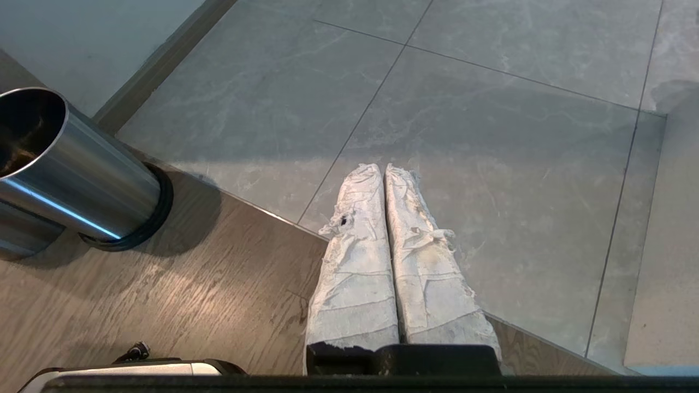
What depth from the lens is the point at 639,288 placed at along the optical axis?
0.654m

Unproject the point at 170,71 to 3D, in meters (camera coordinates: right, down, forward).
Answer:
(-0.526, -0.370, 1.029)

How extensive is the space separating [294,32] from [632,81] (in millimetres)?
922

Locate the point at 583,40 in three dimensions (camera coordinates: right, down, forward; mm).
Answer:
(639, -428, 948)

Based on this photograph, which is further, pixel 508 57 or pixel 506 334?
pixel 508 57

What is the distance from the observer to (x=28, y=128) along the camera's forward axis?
663 mm

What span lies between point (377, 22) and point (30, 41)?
0.832 meters

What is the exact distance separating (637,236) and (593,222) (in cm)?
8.4

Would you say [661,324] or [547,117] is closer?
[661,324]

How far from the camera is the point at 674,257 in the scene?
595mm

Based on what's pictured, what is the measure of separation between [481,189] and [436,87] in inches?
12.37

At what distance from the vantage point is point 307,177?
0.835m

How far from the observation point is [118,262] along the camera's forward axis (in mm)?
783

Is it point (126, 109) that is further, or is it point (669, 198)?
point (126, 109)

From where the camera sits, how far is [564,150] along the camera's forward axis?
80.3 centimetres

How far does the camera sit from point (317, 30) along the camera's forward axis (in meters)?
1.059

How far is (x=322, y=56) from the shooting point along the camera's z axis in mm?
1009
